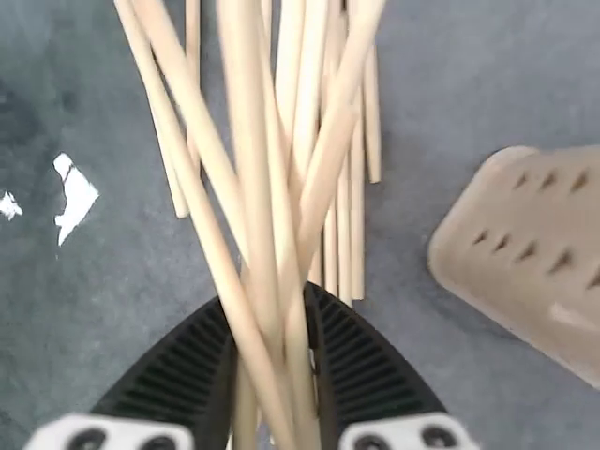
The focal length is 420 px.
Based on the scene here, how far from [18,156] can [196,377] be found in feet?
0.49

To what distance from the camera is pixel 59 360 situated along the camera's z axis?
0.19 meters

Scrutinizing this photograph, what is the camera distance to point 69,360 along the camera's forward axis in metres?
0.19

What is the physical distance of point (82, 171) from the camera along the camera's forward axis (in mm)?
186

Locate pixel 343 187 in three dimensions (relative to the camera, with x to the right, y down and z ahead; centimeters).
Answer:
(1.6, -1.7, 19.3)

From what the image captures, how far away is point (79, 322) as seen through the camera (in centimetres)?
19.3

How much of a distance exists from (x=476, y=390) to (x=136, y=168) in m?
0.20

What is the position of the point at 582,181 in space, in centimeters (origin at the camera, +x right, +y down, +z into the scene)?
(8.8, -1.4, 13.6)

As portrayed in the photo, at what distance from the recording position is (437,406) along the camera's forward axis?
3.27 inches

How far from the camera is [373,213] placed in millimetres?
200

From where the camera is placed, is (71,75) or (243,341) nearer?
(243,341)

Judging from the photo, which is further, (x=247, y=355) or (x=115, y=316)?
(x=115, y=316)

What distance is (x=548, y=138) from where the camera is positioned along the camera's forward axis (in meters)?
0.20

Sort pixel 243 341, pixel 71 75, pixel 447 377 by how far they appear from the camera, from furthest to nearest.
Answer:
pixel 447 377
pixel 71 75
pixel 243 341

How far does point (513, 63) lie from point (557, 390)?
0.17m

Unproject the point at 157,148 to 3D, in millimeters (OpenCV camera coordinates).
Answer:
(-67, -34, 188)

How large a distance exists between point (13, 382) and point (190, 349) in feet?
0.49

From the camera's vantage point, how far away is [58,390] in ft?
0.64

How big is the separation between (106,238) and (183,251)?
34 mm

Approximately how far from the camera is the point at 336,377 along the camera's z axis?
93mm

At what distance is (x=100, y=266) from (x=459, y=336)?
0.570 feet

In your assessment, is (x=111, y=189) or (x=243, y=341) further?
(x=111, y=189)

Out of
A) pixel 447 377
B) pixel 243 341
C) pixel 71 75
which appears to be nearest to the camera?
pixel 243 341
